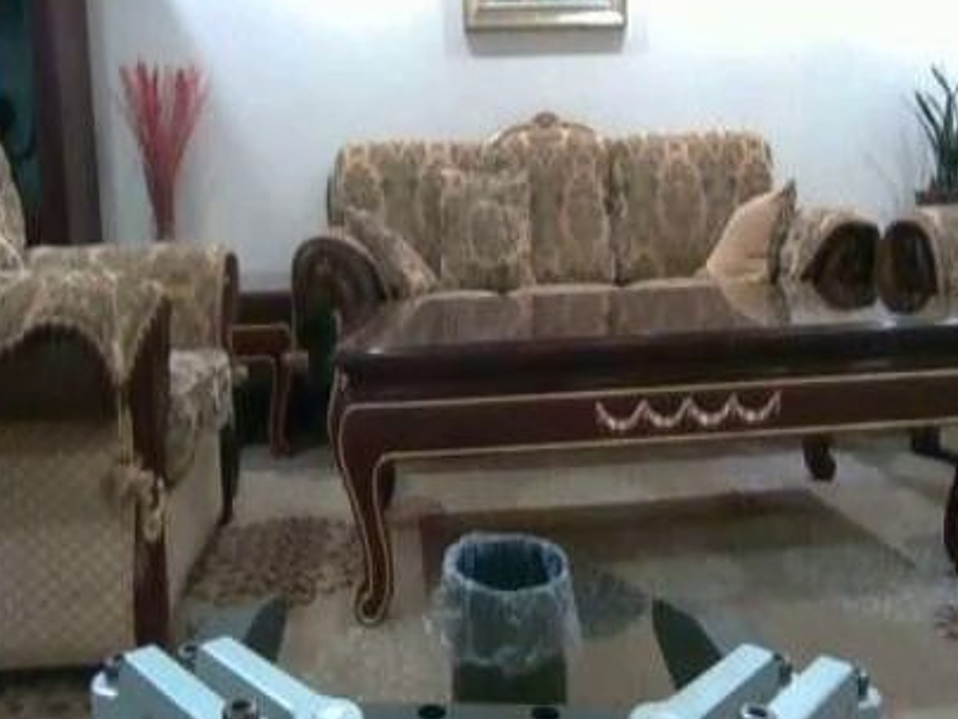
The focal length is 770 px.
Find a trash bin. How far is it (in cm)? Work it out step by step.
Location: (508, 606)
Endpoints: (439, 619), (577, 619)
Span in the image = 577 − 439 = 138 px
Physical span ≈ 23.3 cm
Distance = focal length × physical span / span in the image = 770 × 23.3 / 138 = 130.0 cm
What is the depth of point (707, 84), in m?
3.678
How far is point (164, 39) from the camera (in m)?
3.542
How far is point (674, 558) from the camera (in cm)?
204.7
